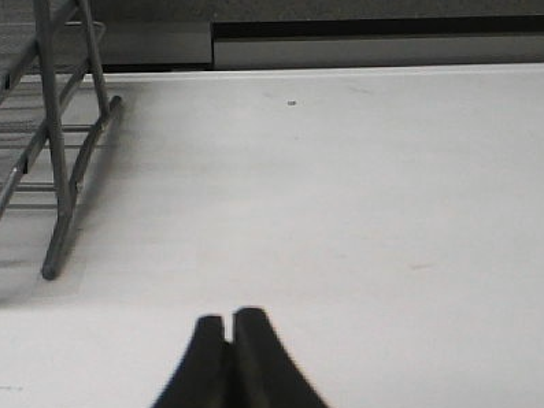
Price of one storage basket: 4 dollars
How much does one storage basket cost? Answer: 4 dollars
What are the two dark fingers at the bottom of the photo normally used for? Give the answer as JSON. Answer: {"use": "gripping and picking up objects"}
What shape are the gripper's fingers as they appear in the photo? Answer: They look like long wedges that narrow towards their blunt tips.
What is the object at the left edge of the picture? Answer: It is a dark grey wire rack standing on the white surface.
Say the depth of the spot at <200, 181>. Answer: The range from the camera to the spot at <200, 181> is 55cm.
